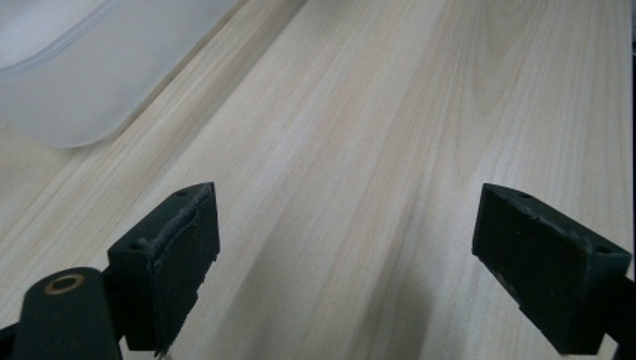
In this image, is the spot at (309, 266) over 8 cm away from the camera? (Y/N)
Y
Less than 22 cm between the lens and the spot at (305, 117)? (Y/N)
Y
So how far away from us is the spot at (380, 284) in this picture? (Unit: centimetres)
12.0 cm
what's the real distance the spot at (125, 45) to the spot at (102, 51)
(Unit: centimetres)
1.0 cm
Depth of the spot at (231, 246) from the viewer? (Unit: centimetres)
12.5 cm
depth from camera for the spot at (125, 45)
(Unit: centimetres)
12.0 cm
